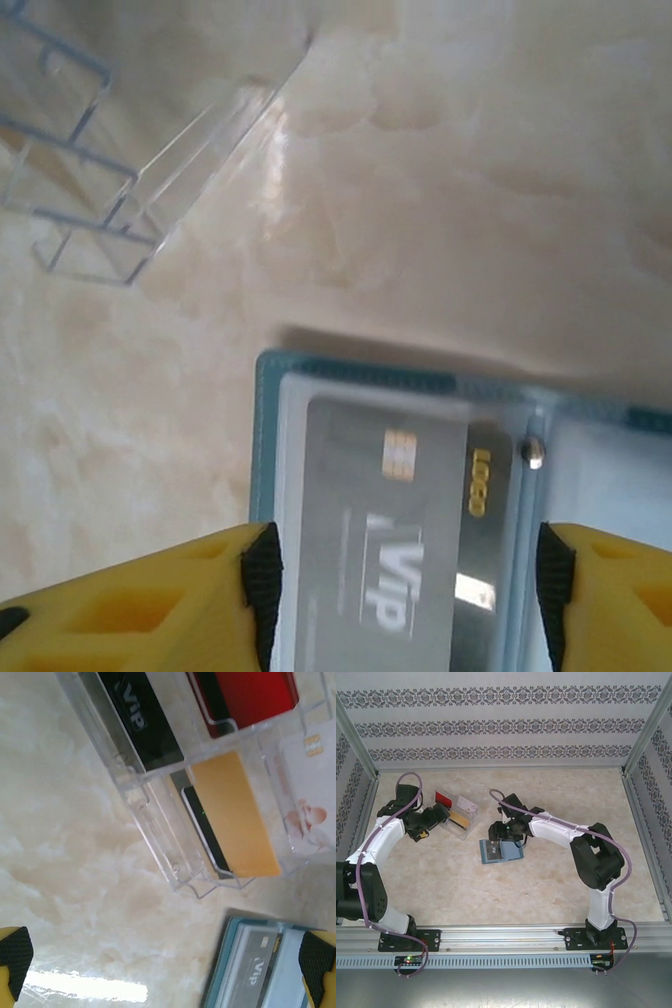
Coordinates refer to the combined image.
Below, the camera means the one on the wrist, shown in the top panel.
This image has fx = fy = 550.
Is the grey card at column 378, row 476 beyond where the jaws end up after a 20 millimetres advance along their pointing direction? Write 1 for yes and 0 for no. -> 1
